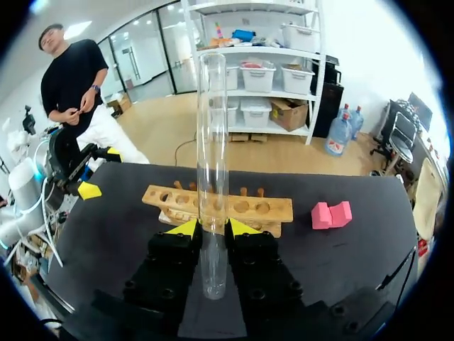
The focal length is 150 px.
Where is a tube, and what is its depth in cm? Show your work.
Pixel: (211, 92)
Opposite edges: (197, 176), (228, 176)
Size in pixels = 228 - 197 = 31 px
Actual size ≈ 2.1 cm
Depth = focal length · actual size / size in pixels = 150 · 2.1 / 31 = 10.2 cm
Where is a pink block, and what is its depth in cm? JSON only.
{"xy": [322, 220], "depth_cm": 20.8}
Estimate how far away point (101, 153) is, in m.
0.252
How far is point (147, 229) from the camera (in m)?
0.275
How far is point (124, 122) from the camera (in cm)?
264.9
